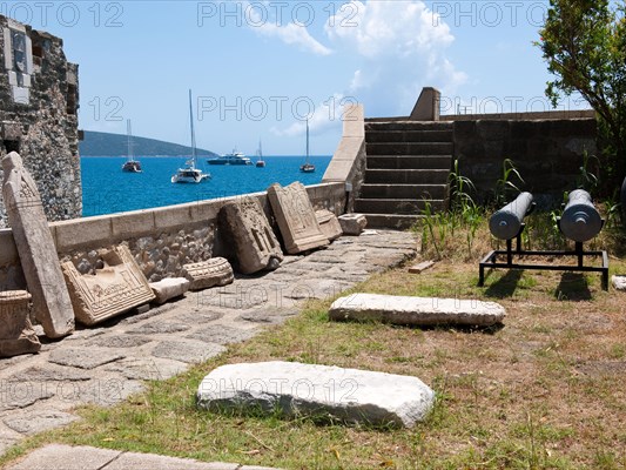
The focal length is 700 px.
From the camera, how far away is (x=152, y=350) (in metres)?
4.95

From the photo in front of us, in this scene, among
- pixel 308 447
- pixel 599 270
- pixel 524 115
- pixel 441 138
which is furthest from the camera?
pixel 524 115

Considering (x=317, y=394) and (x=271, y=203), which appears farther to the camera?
(x=271, y=203)

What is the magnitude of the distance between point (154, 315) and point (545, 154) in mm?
7807

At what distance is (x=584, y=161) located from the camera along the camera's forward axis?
1100 centimetres

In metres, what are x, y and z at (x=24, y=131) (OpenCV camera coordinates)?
(-5.94, -2.14, 14.42)

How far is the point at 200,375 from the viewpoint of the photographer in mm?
4347

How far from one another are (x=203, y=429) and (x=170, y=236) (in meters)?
4.03

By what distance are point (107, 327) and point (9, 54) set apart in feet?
33.1

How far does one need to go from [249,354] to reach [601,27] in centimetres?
807

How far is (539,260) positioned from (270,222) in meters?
3.40

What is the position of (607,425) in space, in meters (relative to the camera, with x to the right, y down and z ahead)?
(1.45, 0.94, 3.45)

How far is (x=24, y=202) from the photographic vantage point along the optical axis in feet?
17.9

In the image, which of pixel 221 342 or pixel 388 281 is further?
pixel 388 281

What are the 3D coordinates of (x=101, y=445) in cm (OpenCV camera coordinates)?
(-97, 96, 321)

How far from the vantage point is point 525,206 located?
7.64m

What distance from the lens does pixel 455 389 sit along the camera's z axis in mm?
4005

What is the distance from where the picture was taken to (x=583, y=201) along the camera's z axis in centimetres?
691

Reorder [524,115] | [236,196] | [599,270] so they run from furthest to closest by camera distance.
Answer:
1. [524,115]
2. [236,196]
3. [599,270]

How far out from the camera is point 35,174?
49.5 feet

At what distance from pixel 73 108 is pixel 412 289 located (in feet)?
40.5

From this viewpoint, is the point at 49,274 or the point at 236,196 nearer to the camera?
the point at 49,274

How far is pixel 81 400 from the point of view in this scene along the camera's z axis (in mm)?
3938
